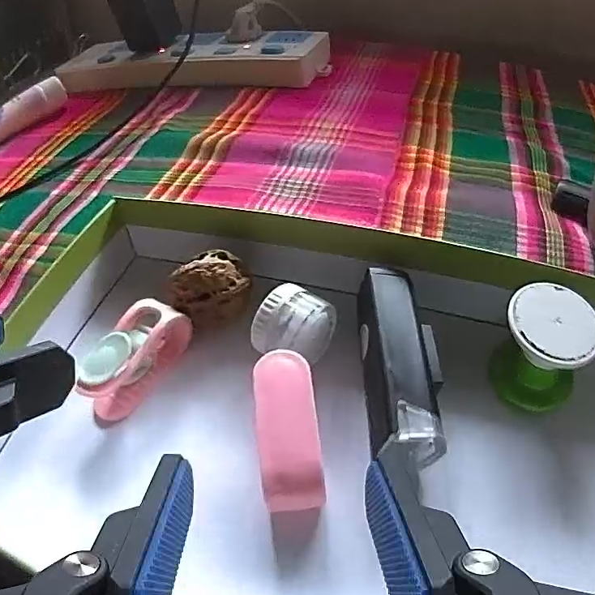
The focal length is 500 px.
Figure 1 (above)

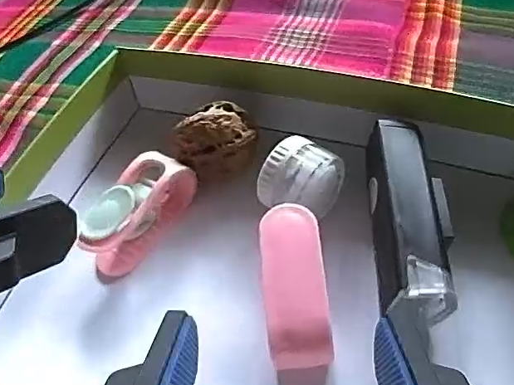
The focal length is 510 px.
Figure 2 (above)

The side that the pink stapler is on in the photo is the left.
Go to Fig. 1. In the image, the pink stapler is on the left.
